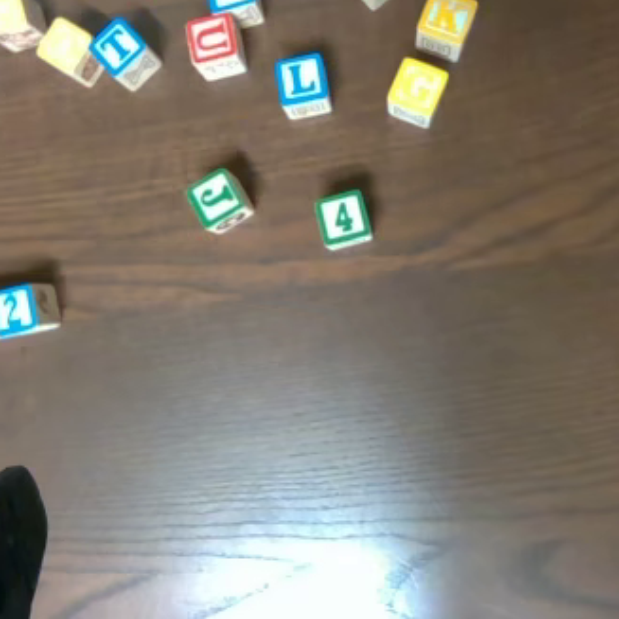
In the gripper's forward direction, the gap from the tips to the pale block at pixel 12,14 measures 37.3 cm.
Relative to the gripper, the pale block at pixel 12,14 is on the left.
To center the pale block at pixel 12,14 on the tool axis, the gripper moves 21.9 cm to the left and 6.1 cm up.
